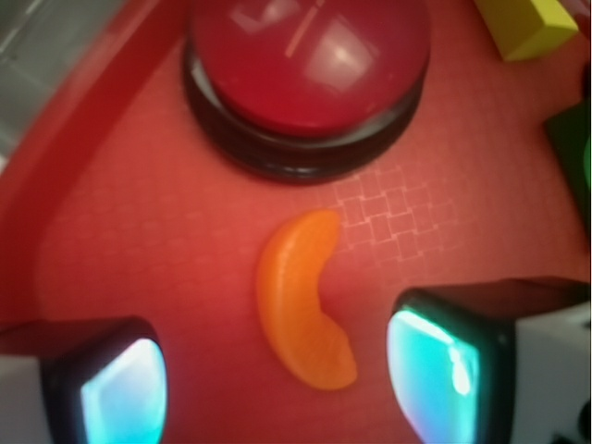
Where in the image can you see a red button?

(310,80)

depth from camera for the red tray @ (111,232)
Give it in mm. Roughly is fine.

110 mm

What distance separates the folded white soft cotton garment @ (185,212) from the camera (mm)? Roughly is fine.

I can't find the folded white soft cotton garment in this picture.

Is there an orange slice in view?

yes

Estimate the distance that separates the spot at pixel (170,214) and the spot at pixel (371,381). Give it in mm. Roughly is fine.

94 mm

